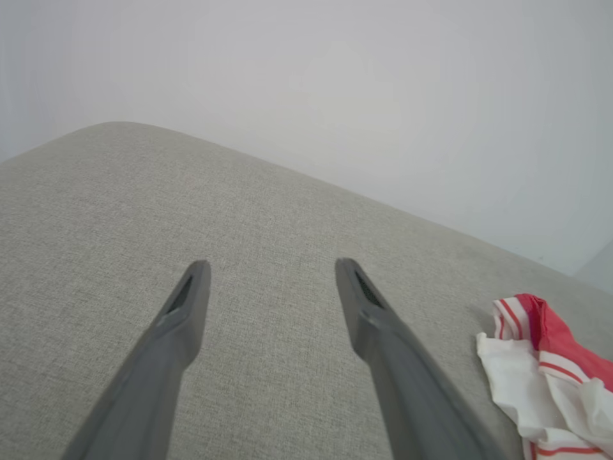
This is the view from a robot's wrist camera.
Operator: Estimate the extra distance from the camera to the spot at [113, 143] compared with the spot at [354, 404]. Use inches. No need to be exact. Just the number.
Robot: 6
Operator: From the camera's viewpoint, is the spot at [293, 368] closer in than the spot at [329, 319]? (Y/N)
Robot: Y
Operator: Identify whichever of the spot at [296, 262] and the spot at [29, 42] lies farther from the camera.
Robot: spot at [29, 42]
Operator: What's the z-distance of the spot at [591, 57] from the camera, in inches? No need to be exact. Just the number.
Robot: 20
